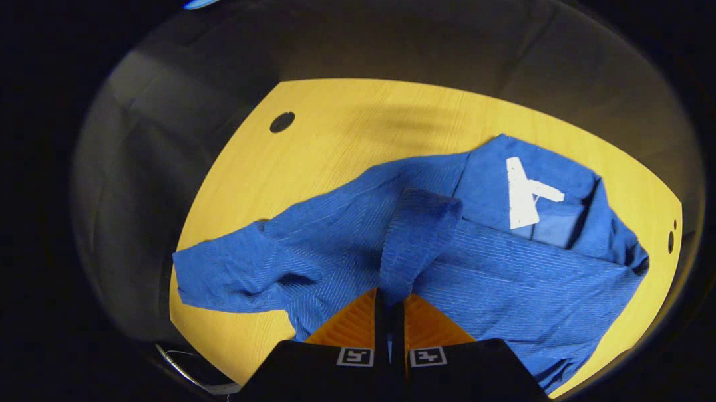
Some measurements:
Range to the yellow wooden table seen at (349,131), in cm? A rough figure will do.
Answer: 31
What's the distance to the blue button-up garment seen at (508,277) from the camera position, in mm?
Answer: 158
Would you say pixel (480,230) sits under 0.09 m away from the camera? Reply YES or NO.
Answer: NO.
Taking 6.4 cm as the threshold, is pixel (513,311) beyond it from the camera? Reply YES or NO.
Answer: YES.
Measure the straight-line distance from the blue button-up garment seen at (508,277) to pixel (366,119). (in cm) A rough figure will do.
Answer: 30
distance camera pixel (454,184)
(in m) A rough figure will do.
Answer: 0.22
